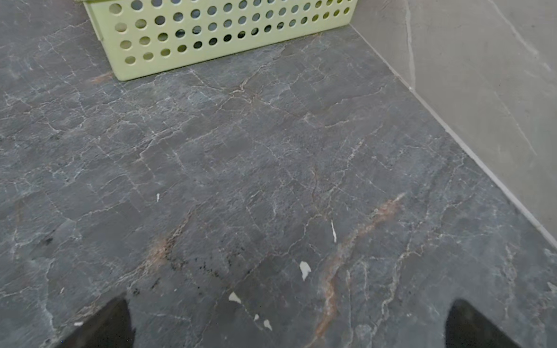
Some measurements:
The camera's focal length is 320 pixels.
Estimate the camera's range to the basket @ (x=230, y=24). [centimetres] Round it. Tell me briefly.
Seen from the camera, the basket @ (x=230, y=24) lies at a depth of 29 centimetres.
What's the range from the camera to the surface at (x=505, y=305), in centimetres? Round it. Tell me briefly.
The camera is separated from the surface at (x=505, y=305) by 22 centimetres.
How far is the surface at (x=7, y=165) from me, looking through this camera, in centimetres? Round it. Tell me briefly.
The surface at (x=7, y=165) is at a depth of 24 centimetres.
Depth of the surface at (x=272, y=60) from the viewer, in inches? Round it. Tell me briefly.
The surface at (x=272, y=60) lies at roughly 13 inches from the camera.
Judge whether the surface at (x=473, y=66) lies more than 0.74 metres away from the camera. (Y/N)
N
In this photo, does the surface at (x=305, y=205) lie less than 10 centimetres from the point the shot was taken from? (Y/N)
N
